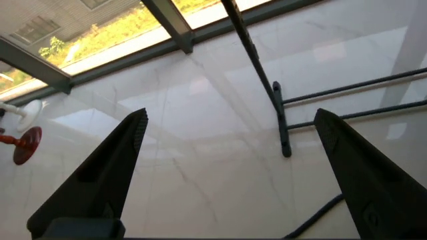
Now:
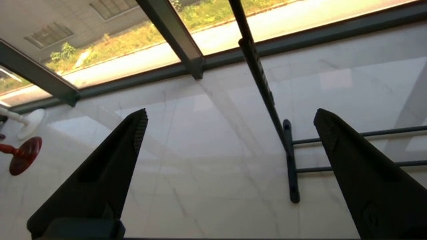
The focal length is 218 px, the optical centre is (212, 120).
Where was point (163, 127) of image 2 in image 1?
[158, 104]
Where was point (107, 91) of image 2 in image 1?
[98, 76]
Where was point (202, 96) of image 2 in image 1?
[193, 70]
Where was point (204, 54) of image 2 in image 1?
[193, 28]
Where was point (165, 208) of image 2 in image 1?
[166, 182]
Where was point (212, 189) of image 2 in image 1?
[211, 158]
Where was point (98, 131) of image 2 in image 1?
[94, 116]
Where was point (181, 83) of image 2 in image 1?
[172, 60]
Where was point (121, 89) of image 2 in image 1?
[112, 73]
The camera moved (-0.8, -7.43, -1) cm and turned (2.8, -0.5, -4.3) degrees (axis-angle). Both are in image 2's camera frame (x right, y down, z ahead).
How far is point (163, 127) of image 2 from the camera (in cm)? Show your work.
Same point in image 1: (158, 104)
Lens distortion: small
With the camera's turn undone = (158, 104) rotated by (-2.8, 0.5, 4.3) degrees = (161, 111)
Parallax in y = 111 - 127 = -16 px
Pixels from centre = 111 - 120 = -9 px
Depth = (focal length * move down - pixels from centre * move ahead) / parallax = (218 * (-7.43) - (-9) * (-1)) / (-16) = (-1619.74 - 9) / (-16) = -1628.74 / (-16) = 101.8 cm
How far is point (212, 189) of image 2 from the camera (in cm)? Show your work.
Same point in image 1: (211, 158)
Lens distortion: small
With the camera's turn undone = (211, 158) rotated by (-2.8, 0.5, 4.3) degrees = (210, 169)
Parallax in y = 169 - 189 = -20 px
Pixels from centre = 169 - 120 = 49 px
Depth = (focal length * move down - pixels from centre * move ahead) / parallax = (218 * (-7.43) - 49 * (-1)) / (-20) = (-1619.74 - (-49)) / (-20) = -1570.74 / (-20) = 78.5 cm
